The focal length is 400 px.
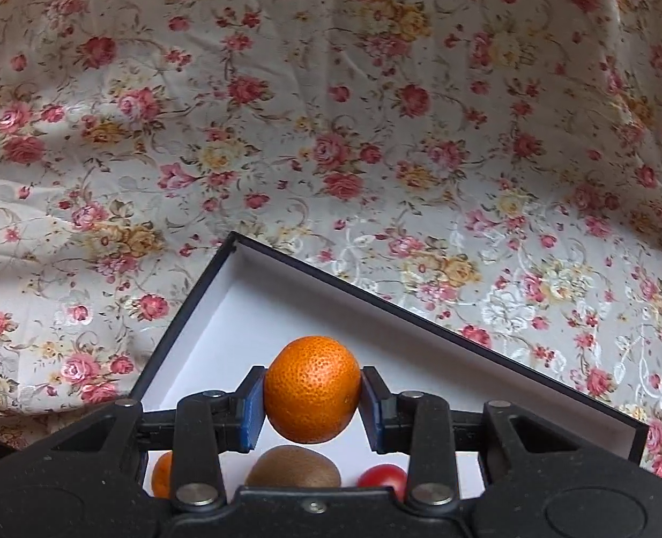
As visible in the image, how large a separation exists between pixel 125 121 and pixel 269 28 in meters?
0.114

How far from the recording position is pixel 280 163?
289 mm

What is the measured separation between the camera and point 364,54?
251 millimetres

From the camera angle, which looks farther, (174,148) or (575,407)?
(174,148)

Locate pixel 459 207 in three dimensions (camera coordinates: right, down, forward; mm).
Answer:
(106, -51, 315)

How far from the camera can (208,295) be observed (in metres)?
0.256

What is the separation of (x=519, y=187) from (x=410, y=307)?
5.88 inches

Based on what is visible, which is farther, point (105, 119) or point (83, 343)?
point (83, 343)

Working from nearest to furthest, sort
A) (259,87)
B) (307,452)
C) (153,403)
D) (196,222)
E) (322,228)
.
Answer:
1. (307,452)
2. (153,403)
3. (259,87)
4. (196,222)
5. (322,228)

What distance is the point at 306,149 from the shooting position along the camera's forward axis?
0.945 ft

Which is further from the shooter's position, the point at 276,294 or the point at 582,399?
the point at 276,294

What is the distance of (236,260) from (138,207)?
83 mm

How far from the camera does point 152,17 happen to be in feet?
0.664

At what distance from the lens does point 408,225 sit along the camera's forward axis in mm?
313

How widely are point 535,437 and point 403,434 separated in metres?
0.036

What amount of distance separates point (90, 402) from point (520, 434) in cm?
25.7

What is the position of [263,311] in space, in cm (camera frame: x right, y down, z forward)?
(-4.7, 2.9, 27.3)

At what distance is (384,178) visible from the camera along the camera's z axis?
308 millimetres

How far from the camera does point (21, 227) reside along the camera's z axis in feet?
0.701

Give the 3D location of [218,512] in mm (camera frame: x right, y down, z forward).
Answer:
(-18, 39, 55)

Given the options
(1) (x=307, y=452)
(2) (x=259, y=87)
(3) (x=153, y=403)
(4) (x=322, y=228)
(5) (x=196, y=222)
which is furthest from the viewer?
(4) (x=322, y=228)

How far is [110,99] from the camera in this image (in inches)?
8.58

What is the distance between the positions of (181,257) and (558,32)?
1.101 feet
